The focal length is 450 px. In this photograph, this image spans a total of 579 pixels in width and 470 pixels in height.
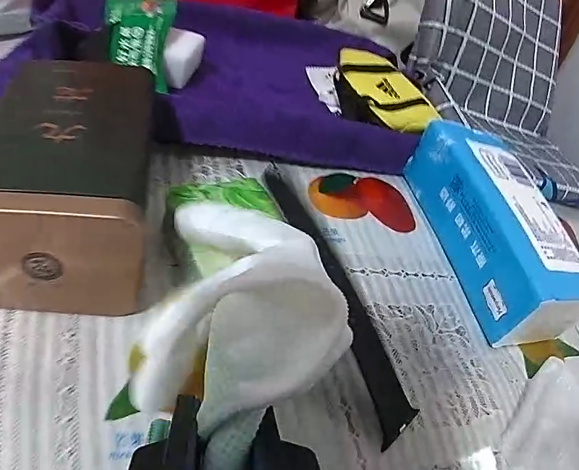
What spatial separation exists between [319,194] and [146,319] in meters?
0.147

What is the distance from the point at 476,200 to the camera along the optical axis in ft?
0.881

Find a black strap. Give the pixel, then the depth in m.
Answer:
[370,356], 0.207 m

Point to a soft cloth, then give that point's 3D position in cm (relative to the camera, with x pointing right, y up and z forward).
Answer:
(265,293), at (-0.6, -1.5, 11.4)

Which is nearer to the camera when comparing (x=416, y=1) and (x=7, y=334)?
(x=7, y=334)

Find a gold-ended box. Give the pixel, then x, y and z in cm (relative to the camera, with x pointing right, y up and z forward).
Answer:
[55,199], at (-8.1, 1.5, 14.0)

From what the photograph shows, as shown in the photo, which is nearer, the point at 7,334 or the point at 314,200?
the point at 7,334

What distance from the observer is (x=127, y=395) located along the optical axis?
161 millimetres

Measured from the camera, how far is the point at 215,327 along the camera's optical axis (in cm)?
11.1

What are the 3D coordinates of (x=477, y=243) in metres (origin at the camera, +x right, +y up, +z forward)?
(0.121, -0.002, 0.269)

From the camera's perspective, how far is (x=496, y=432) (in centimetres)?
21.1

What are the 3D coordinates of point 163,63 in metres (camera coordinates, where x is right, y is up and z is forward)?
(-0.086, 0.127, 0.299)

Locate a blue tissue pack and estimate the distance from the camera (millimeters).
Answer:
(496, 220), 252 millimeters

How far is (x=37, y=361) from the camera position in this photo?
0.156 m

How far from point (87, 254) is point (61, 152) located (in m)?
0.043

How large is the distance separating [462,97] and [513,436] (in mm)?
385

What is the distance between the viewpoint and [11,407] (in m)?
0.138

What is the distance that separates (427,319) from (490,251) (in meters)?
0.059

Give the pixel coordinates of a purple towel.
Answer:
(250,112)

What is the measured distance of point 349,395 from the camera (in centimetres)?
19.8

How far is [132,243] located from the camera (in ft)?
0.509

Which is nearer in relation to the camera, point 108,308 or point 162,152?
point 108,308
